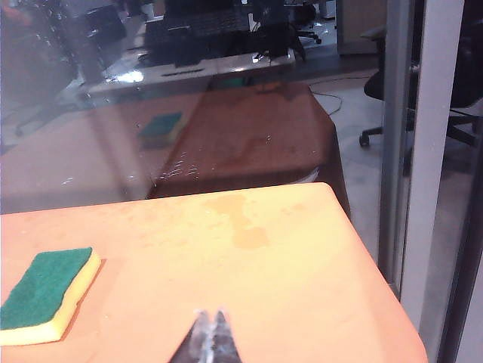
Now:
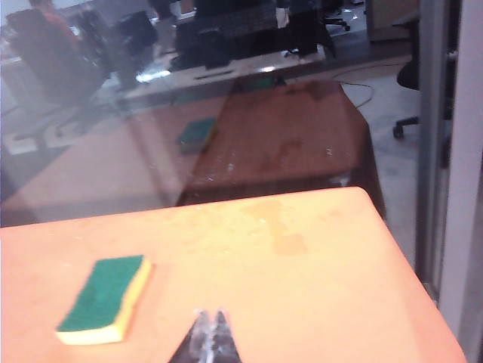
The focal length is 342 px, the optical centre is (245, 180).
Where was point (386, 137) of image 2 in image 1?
[352, 145]
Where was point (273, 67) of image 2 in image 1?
[243, 68]
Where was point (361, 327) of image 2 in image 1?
[321, 321]
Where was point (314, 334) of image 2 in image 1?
[272, 329]
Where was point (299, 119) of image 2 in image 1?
[268, 118]
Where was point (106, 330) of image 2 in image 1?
[42, 328]
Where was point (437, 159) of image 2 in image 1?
[401, 158]
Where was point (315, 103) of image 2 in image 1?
[284, 103]
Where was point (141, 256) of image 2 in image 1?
[89, 249]
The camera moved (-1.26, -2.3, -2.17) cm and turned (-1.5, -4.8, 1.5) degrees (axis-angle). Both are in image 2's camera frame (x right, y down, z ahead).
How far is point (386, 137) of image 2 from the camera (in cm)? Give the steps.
In image 1: (352, 145)
Lens distortion: small
With the camera's turn undone = (352, 145) rotated by (1.5, 4.8, -1.5) degrees = (384, 131)
Disparity in y = 131 − 137 = -6 px, too small to triangulate
Estimated depth ≈ 204.5 cm
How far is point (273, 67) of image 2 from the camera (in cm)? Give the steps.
In image 1: (243, 68)
Lens distortion: small
With the camera's turn undone = (243, 68) rotated by (1.5, 4.8, -1.5) degrees = (269, 57)
Disparity in y = 57 − 67 = -10 px
Pixels from centre = 57 − 180 = -123 px
Depth = (focal length × move down − pixels from centre × move ahead) / disparity = (342 × (-2.3) − (-123) × (-2.17)) / (-10) = (-786.6 − 266.91) / (-10) = -1053.51 / (-10) = 105.4 cm
